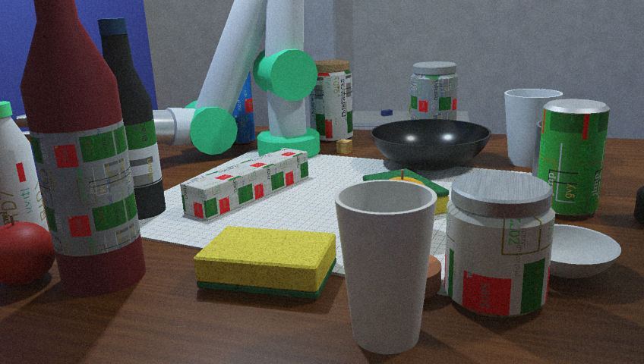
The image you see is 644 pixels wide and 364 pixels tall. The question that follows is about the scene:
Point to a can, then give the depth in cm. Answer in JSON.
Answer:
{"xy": [573, 154], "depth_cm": 59.1}

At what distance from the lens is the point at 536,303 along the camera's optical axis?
1.408 ft

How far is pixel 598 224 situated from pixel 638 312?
182mm

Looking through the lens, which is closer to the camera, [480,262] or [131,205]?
[480,262]

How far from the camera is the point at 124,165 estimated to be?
0.494 m

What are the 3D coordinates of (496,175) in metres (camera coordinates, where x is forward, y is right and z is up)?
(0.457, 0.143, 0.005)

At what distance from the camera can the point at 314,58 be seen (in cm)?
239.5

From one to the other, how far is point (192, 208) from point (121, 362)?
0.278m

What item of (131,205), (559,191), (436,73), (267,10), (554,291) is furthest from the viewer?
(436,73)

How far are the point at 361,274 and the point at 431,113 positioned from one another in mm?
583

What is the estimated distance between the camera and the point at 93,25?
1.027 metres

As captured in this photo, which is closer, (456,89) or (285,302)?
(285,302)

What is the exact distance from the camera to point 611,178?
744 mm

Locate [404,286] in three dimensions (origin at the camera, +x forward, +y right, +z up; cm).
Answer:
(37.8, 5.6, -7.1)

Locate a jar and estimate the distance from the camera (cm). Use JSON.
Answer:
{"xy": [332, 101], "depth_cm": 96.0}

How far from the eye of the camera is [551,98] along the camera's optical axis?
763 millimetres

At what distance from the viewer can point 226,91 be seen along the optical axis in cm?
88.1

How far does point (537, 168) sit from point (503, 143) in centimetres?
22.8

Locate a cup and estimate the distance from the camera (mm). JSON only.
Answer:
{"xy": [386, 259], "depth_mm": 368}

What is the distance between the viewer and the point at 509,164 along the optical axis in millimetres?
825
